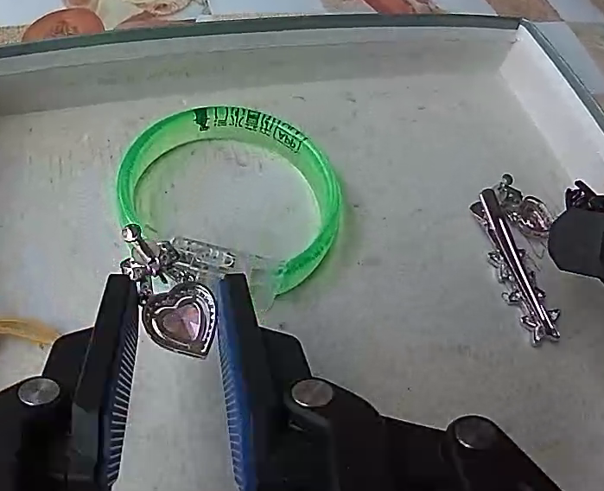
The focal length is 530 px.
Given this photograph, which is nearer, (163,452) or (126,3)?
(163,452)

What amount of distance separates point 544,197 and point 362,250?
0.103 meters

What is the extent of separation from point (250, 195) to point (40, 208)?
7.6 centimetres

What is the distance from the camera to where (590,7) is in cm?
35.5

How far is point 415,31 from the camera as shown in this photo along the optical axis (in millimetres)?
232

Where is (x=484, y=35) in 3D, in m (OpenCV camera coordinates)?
(0.099, -0.102, 0.250)

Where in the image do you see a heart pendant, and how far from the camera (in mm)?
(180, 322), 130 mm

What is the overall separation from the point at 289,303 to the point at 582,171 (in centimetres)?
16.9

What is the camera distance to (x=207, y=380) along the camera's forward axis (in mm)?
156

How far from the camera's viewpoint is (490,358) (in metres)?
0.182

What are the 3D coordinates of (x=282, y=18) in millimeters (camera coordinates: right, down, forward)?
(-6, -92, 206)

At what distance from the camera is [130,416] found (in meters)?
0.145

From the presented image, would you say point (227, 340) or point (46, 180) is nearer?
point (227, 340)

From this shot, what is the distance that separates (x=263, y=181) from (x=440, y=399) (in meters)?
0.102

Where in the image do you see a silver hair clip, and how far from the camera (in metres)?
(515, 264), 0.198 metres

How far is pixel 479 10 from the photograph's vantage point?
0.312 m

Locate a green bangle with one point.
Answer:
(316, 168)

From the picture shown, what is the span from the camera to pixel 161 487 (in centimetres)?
13.8

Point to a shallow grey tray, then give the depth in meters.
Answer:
(217, 52), 0.201 meters

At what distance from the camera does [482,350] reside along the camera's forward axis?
7.22 inches
